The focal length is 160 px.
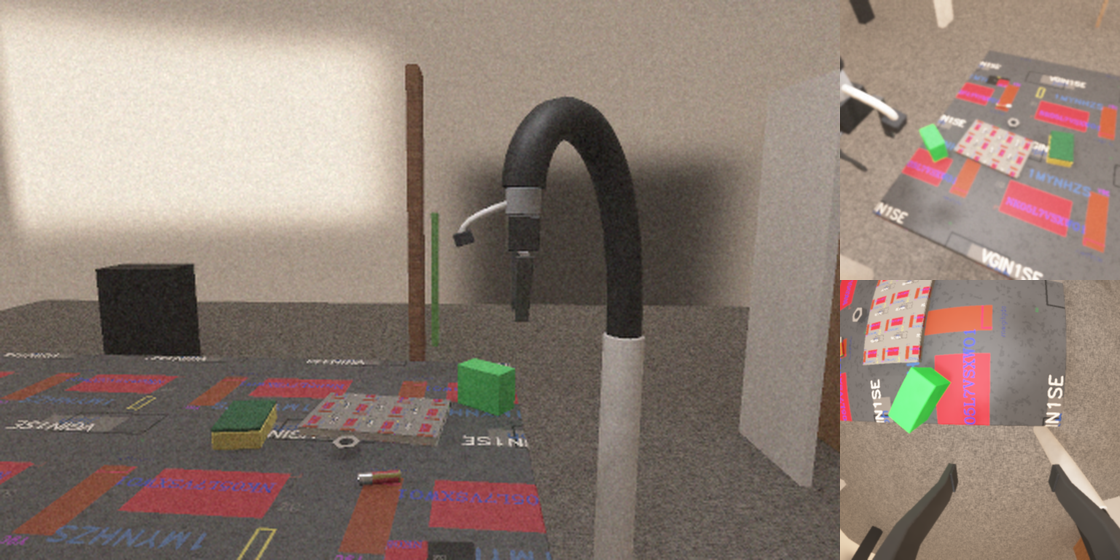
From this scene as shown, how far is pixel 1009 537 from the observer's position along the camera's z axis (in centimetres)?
141.2

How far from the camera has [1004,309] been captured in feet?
0.67

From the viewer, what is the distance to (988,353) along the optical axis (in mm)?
231

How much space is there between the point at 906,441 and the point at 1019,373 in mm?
1145

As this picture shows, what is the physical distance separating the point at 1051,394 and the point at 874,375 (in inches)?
13.37

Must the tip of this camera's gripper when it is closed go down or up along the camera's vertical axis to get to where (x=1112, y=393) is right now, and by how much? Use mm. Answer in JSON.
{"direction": "up", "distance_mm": 256}

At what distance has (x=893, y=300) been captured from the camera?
0.663 feet

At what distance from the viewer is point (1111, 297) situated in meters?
0.61

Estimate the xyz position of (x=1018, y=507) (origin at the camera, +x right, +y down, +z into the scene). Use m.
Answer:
(0.331, 0.802, 1.236)

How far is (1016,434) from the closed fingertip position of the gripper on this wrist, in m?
0.90

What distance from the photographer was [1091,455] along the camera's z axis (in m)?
1.01

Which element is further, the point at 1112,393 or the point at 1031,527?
the point at 1031,527

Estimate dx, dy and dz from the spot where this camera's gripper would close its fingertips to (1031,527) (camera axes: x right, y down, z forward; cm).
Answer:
(49.2, 109.6, 117.5)

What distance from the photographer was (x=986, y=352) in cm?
23.0

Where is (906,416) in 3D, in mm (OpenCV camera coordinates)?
(-105, -6, 205)

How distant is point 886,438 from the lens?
1169 mm

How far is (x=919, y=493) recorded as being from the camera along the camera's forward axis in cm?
131.5

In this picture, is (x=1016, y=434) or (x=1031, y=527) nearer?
(x=1016, y=434)

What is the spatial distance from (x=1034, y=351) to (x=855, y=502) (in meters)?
2.86

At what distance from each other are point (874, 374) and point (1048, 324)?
13.24 inches

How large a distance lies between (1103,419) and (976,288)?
3.925 ft

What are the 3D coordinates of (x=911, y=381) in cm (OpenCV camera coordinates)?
(-9.1, -5.0, 18.9)

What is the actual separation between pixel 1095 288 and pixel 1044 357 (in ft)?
3.93
